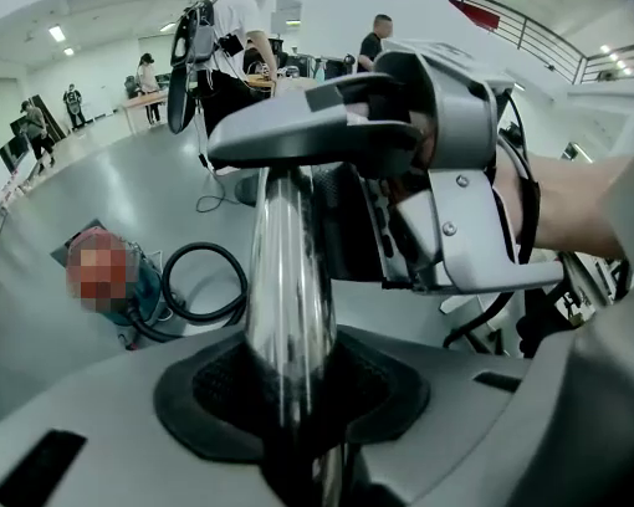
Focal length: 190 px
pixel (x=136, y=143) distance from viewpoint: 1.60 m.
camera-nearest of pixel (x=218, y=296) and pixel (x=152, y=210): Pixel (x=218, y=296).
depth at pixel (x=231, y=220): 1.16 m.
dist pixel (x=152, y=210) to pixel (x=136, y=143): 1.81 m.
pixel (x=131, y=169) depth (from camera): 1.27 m.
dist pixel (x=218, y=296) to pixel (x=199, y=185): 1.01 m.
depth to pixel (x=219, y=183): 1.35 m.
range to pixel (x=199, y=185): 1.29 m.
